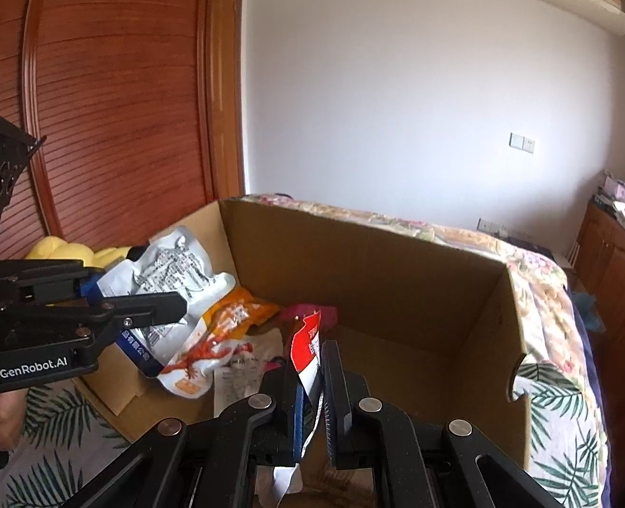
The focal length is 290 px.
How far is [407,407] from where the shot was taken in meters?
0.23

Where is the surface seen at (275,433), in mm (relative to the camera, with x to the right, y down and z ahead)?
(-11, 52, 74)

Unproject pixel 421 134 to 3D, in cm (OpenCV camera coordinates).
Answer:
(67.8, -75.2, 162.8)

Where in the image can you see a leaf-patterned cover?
(562, 434)

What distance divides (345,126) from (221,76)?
3.070 feet

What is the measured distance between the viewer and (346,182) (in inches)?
78.92

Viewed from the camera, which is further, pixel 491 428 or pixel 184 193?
pixel 184 193

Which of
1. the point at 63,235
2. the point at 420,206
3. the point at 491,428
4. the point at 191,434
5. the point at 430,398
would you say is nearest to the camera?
the point at 191,434

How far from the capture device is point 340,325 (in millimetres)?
320

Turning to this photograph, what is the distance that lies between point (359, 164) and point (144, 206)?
1.41 meters

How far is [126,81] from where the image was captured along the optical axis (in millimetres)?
672

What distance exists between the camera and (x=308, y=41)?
157.9 cm

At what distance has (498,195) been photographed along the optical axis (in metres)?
1.57

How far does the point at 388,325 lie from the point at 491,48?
183.2 cm

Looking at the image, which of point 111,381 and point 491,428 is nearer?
point 491,428

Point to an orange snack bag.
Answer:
(230, 320)

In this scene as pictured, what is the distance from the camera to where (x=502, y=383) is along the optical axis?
139mm

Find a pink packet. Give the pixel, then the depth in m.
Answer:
(328, 318), 0.301 m

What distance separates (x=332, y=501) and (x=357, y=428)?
15.3 centimetres

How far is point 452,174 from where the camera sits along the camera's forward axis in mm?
1662
